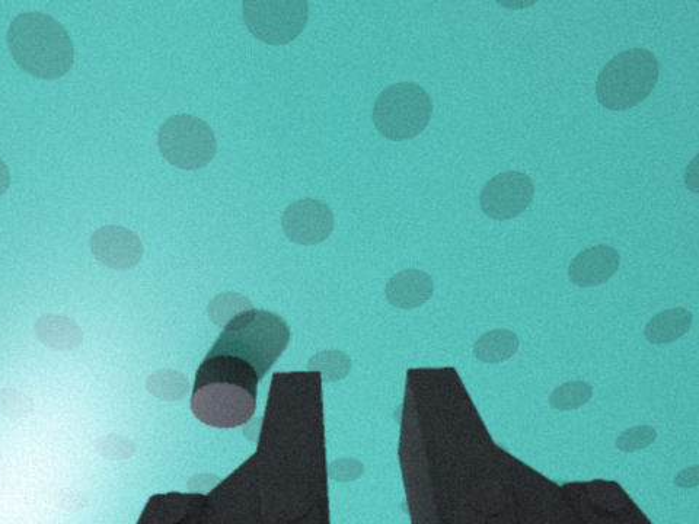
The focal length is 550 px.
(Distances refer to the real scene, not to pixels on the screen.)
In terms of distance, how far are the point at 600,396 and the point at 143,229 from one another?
0.510 feet

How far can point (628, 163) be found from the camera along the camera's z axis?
5.70 inches

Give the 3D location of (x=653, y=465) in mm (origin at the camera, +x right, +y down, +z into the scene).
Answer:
(111, 75, 214)

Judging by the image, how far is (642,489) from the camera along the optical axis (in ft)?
0.73

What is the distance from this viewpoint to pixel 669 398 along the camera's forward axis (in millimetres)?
194

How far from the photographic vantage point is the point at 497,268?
159 millimetres

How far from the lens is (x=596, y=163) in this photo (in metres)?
0.14

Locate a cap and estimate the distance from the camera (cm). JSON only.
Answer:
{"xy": [224, 392], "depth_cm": 15.9}

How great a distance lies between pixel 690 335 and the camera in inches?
7.06

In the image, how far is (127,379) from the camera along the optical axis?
169mm

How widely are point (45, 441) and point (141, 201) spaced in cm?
10.2

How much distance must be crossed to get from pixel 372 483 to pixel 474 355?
6.9 centimetres

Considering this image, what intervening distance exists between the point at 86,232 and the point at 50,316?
3.2cm

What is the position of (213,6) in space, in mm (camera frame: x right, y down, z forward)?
(-29, -54, 115)

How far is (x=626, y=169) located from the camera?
0.478ft
